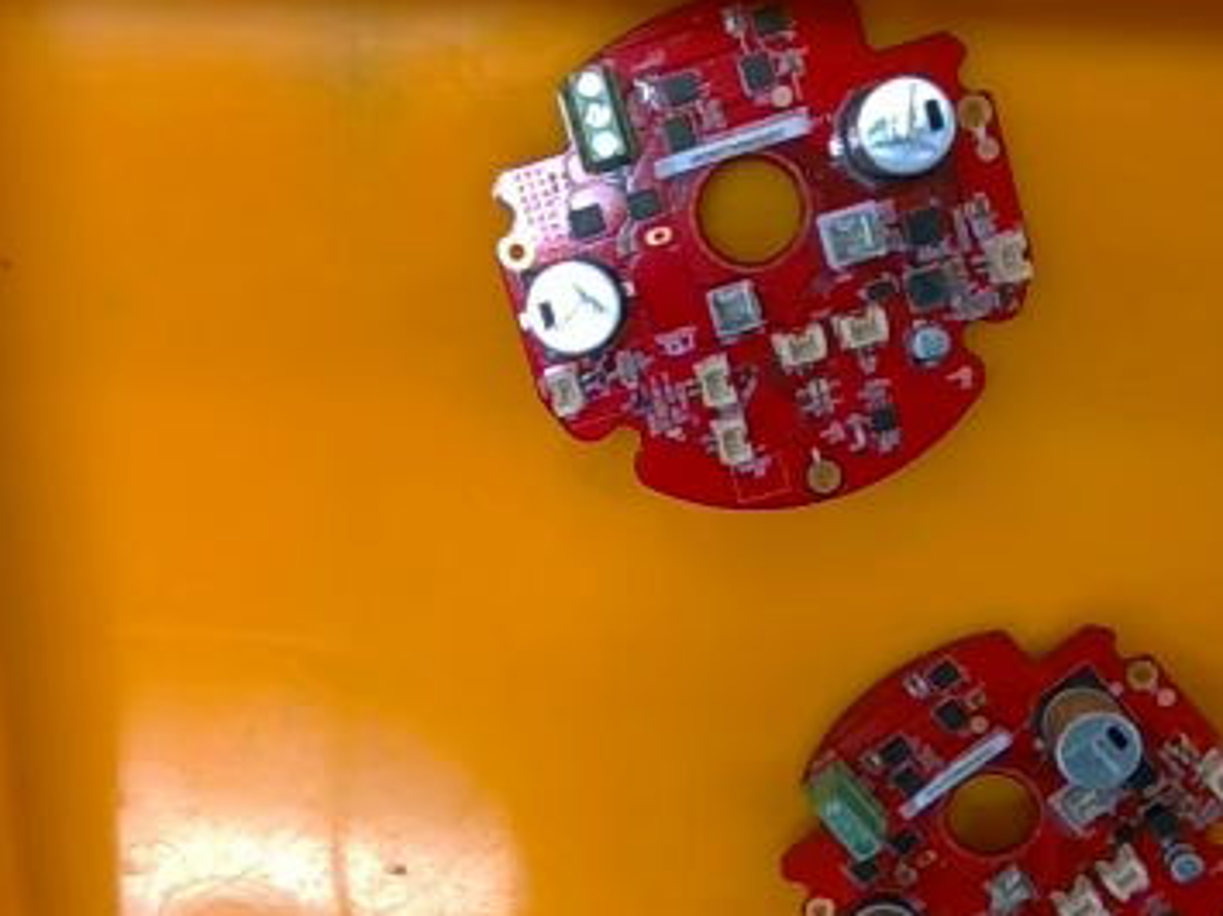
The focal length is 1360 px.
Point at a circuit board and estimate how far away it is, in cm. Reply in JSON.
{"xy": [907, 201], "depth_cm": 23.7}
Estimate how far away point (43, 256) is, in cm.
25.4
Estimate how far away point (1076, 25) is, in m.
0.236
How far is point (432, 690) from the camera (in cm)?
28.4
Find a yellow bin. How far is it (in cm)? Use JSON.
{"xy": [177, 559], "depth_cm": 27.5}
